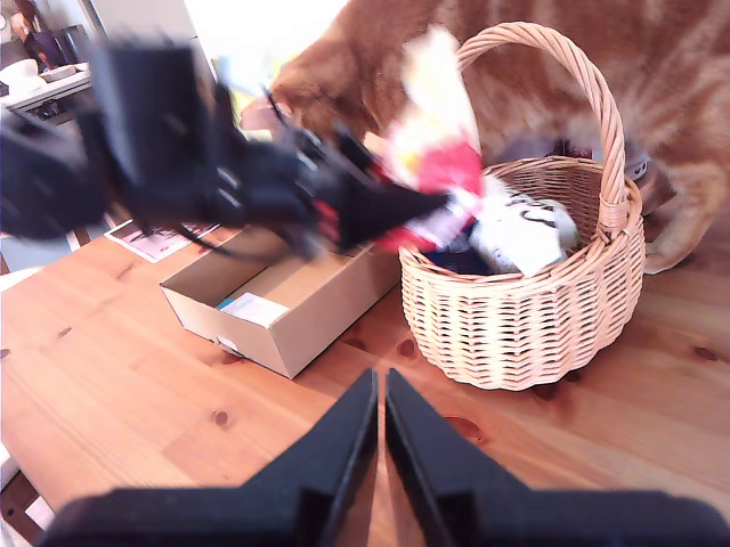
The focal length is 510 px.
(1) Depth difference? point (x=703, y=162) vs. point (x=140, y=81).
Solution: Around 18.1cm.
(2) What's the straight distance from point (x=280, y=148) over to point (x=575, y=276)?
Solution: Around 21.8cm.
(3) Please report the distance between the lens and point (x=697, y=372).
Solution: Around 40.9cm.
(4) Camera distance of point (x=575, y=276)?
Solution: Around 36.1cm.
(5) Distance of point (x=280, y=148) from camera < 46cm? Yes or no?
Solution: Yes.
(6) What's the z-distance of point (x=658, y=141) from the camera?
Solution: Around 46.7cm.
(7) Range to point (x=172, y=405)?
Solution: Around 52.1cm.
